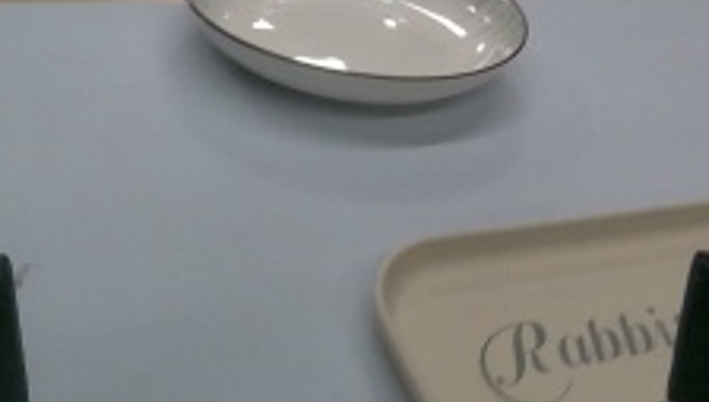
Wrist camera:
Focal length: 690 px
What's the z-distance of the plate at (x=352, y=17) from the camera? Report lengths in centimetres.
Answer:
It's 41.0 cm away.
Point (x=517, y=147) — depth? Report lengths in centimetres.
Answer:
The depth is 34.2 cm.
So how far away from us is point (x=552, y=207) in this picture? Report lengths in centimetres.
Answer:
Estimated at 30.9 cm.
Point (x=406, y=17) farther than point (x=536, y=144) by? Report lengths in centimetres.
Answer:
The gap is 6.8 cm.
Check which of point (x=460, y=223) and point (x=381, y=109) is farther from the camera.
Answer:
Point (x=381, y=109) sits farther back.
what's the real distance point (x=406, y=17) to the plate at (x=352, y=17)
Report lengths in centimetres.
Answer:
Approximately 3.2 cm.
